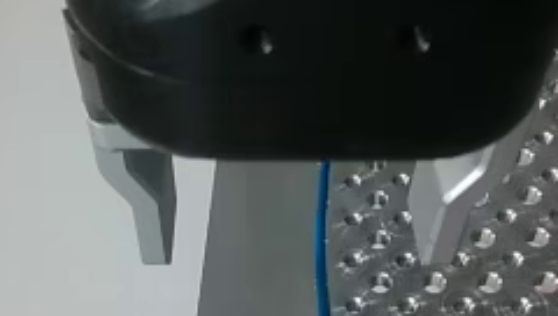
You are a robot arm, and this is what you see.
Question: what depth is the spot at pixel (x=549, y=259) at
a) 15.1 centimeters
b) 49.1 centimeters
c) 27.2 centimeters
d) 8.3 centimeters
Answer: c

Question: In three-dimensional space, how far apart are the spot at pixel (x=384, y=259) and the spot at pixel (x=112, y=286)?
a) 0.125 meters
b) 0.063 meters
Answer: a

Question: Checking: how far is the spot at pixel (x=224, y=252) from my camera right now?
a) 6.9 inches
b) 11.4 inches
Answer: b

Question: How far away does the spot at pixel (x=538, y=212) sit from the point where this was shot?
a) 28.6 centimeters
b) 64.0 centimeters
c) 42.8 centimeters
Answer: a

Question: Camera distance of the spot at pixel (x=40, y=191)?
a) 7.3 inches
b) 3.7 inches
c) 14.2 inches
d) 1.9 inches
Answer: c

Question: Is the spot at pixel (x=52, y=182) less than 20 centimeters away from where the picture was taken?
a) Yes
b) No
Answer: b

